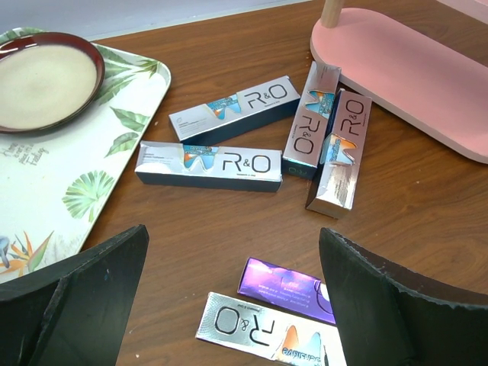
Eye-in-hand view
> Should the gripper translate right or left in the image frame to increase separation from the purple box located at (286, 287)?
left
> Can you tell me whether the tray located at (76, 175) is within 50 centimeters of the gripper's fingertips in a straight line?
yes
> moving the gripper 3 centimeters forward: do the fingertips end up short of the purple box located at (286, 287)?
yes
